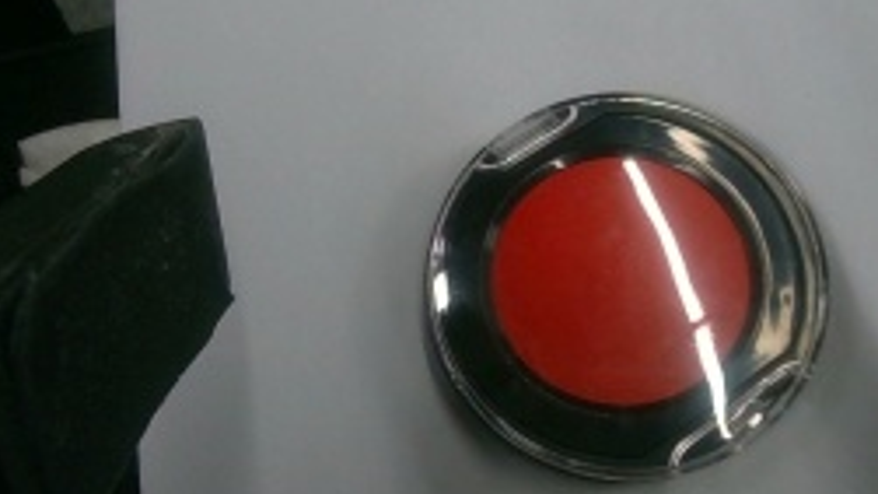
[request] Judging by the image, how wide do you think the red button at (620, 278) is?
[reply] 4.0 cm
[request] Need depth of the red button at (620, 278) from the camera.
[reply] 11.8 cm
